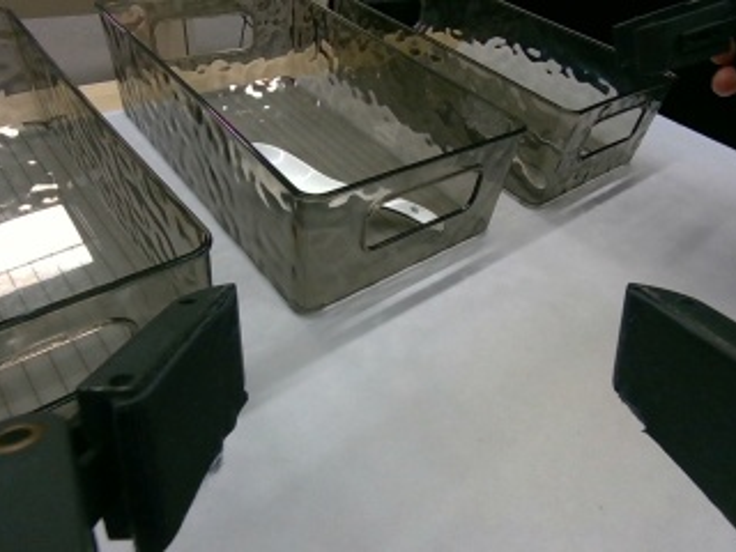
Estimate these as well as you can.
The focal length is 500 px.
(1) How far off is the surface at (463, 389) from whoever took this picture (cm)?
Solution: 24.0 centimeters
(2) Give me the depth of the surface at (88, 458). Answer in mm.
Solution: 62 millimeters
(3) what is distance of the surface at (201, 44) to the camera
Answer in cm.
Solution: 40.2 centimeters
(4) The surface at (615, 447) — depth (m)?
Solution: 0.225 meters
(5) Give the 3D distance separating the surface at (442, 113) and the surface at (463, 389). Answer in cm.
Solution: 18.6 centimeters
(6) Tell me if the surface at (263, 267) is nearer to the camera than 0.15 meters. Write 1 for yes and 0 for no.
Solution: 0
